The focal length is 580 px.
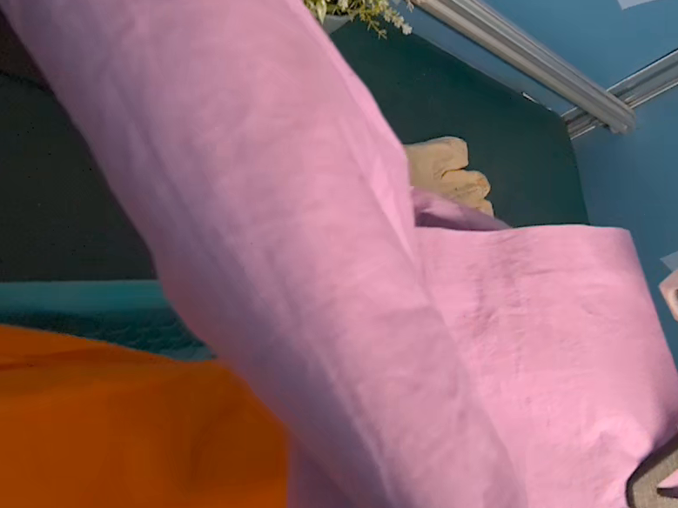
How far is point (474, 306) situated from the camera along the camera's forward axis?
269 millimetres

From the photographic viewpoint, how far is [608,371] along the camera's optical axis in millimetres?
282

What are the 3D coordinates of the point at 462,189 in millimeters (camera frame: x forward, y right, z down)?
(612, 132, -64)

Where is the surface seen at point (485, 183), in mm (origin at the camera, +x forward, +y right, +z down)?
(641, 164, -74)

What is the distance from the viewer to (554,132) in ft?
2.62

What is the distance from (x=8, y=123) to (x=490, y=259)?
27.9 centimetres

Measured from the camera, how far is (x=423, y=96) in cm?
62.2

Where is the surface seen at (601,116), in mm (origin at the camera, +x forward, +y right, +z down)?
(795, 386, -191)

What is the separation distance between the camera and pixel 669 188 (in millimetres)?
776

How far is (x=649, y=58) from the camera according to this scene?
0.77m

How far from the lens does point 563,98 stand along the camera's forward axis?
2.489 feet

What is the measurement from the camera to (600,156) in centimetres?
85.6

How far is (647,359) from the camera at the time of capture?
29.3cm
